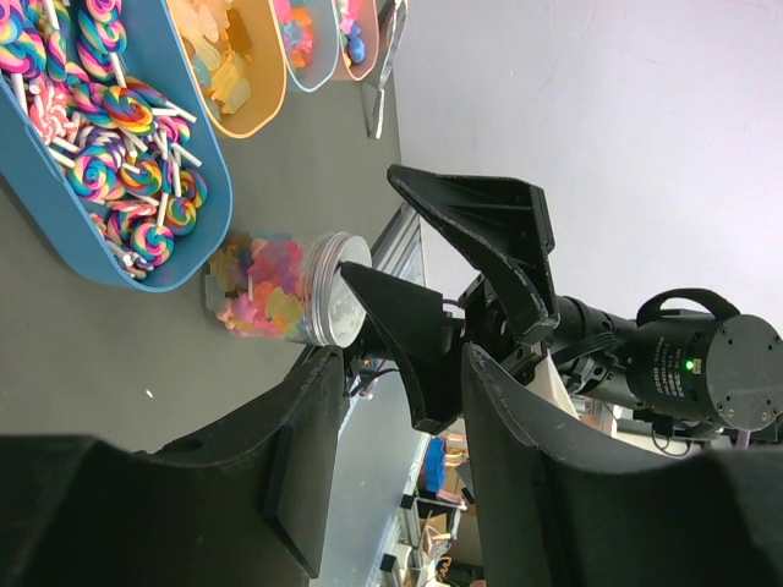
The blue tray seen at (153, 58) — how far ahead of the fingertips along the approach axis?
Answer: 184 millimeters
Can you confirm the blue tray seen at (153, 58) lies to the right of the end effector?
Answer: no
